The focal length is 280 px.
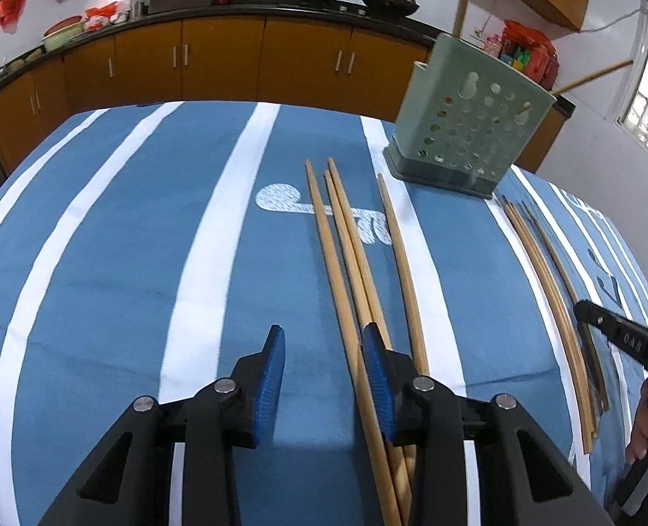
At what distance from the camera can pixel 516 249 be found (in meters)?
0.228

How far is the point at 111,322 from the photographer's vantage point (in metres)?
0.118

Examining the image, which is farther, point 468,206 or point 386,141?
point 386,141

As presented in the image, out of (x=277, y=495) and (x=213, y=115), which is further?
(x=213, y=115)

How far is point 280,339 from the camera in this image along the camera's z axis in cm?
11.1

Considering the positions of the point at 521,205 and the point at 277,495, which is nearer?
the point at 277,495

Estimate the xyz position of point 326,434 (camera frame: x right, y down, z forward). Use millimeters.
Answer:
(1, 78, 110)

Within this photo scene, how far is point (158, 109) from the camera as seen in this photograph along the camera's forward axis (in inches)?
10.83

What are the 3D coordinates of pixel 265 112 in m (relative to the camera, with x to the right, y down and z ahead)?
(-0.070, -0.180, 0.296)

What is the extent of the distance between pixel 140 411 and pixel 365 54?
1411mm

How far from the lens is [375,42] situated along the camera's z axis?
0.966 m

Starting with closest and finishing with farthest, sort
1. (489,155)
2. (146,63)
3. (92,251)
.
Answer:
(92,251)
(489,155)
(146,63)

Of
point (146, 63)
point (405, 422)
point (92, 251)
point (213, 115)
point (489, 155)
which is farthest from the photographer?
point (146, 63)

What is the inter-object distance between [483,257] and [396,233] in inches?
3.29

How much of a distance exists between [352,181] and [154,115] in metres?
0.261

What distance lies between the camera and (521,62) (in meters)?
1.196

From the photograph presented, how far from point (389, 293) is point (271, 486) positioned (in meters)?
0.126

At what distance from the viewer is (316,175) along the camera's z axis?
0.230 meters

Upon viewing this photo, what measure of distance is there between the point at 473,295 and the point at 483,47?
218.3 centimetres

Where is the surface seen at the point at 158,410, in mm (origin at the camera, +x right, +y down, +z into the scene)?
(-47, 43, 62)

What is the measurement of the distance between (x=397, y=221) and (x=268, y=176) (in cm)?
10.8

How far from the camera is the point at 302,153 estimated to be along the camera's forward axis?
249 mm

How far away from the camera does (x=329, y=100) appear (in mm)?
1212
